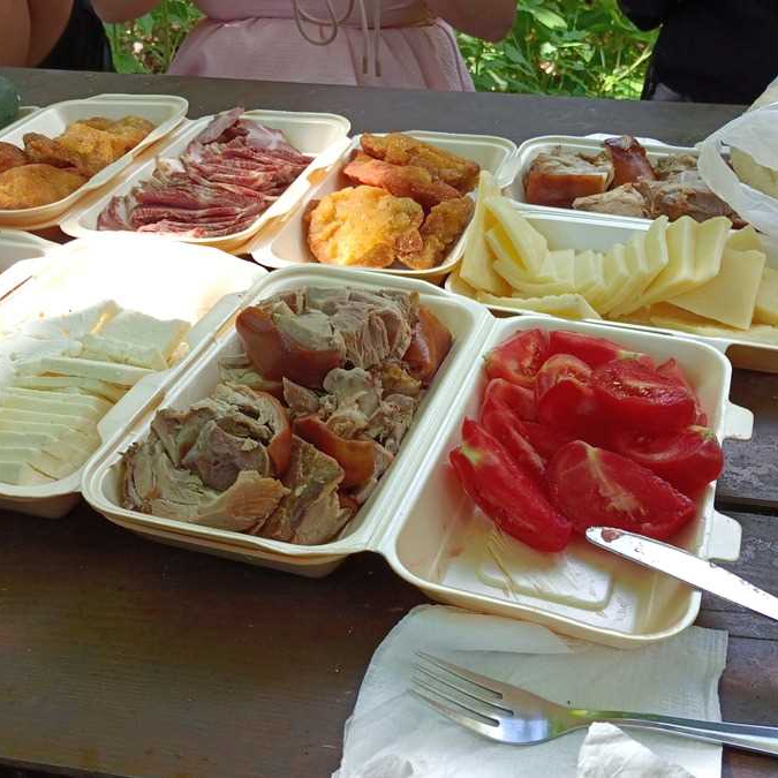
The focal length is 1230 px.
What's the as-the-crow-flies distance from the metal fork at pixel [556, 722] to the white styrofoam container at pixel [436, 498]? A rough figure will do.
0.14 m
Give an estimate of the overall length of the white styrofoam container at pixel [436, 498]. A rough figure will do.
0.30 m
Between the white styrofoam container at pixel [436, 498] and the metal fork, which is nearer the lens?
The metal fork
